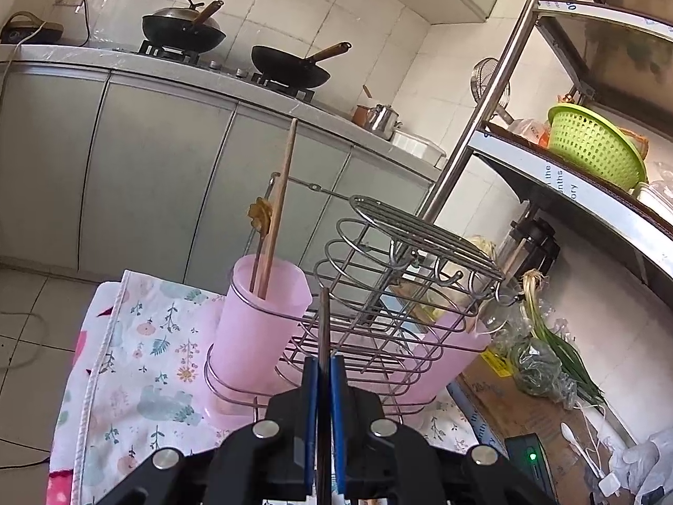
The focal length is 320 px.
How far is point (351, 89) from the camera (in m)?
1.363
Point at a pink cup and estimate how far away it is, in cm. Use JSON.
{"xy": [249, 344], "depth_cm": 23.5}
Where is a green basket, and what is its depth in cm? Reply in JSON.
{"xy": [582, 137], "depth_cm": 33.6}
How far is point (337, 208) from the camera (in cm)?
110.6
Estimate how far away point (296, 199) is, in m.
1.035
